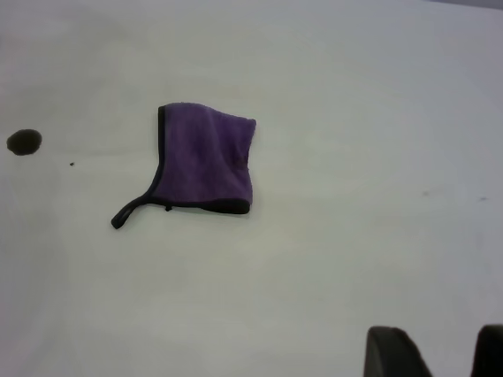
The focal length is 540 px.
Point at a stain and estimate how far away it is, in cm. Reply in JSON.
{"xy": [24, 142], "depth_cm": 58.5}
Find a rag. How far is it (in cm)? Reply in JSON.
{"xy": [206, 159], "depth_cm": 56.9}
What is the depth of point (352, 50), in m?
0.677
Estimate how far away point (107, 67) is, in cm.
64.9
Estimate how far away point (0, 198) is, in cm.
54.7
